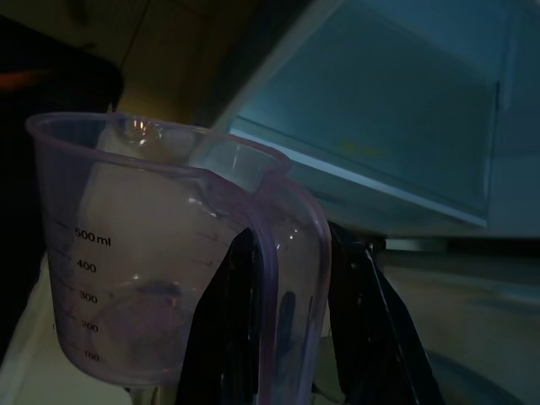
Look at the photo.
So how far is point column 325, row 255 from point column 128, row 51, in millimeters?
694 millimeters
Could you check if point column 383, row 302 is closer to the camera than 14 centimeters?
yep
